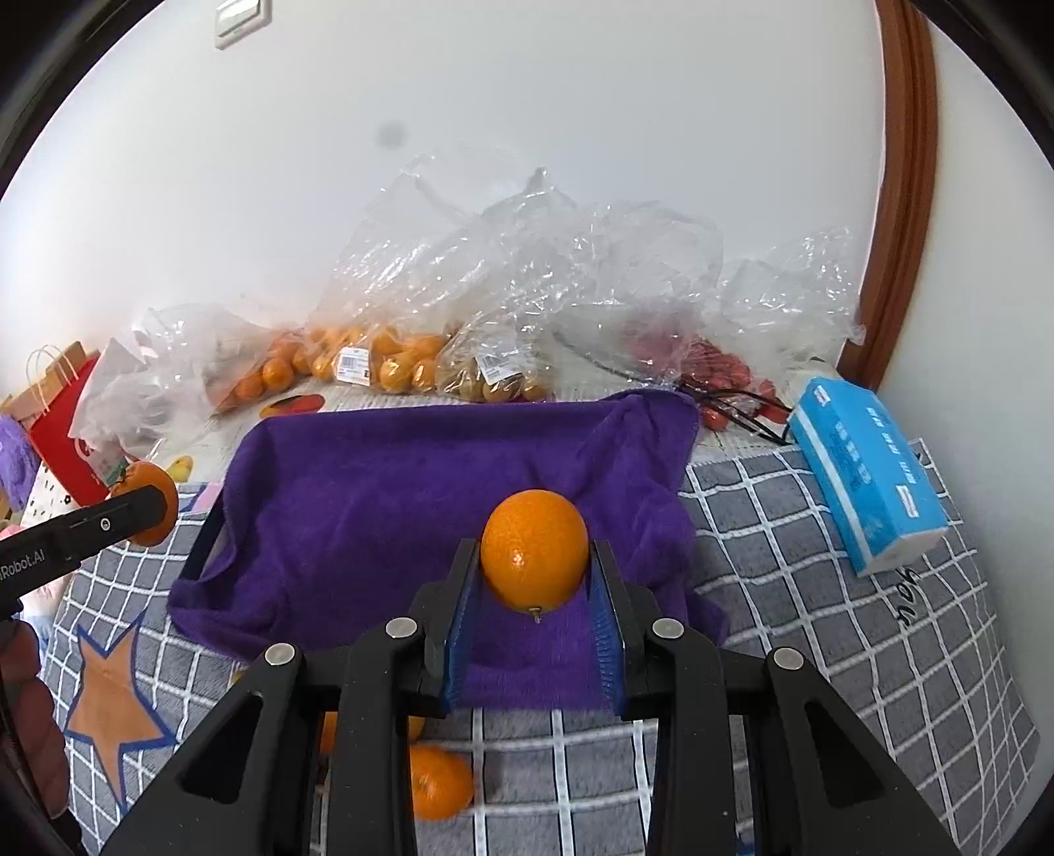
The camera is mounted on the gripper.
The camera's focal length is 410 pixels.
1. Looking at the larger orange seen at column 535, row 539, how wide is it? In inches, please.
1.2 in.
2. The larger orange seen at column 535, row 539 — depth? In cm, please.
10.6 cm.
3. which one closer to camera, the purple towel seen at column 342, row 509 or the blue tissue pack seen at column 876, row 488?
The blue tissue pack.
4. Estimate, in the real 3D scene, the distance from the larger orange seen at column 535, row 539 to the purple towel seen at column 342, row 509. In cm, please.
22.9 cm.
